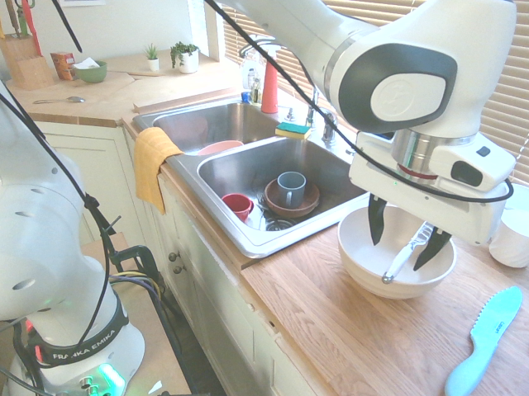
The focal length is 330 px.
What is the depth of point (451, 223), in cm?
39.6
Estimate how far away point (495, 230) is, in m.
0.370
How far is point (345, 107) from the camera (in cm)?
31.4
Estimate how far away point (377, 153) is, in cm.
44.1
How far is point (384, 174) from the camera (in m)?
0.445
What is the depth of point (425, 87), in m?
0.292
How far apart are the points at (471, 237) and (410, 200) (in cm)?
8.1
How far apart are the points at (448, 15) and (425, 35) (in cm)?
2.6
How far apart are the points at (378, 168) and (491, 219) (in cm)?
14.6
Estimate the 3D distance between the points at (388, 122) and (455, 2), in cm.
11.3
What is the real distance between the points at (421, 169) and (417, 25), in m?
0.155
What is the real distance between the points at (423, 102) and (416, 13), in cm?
8.1
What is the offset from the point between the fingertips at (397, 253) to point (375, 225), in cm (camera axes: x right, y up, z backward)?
-3.5, 4.4, 0.2
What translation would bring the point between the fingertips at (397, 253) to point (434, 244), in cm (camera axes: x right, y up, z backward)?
2.0, 2.4, 7.0
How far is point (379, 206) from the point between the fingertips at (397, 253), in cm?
8.6
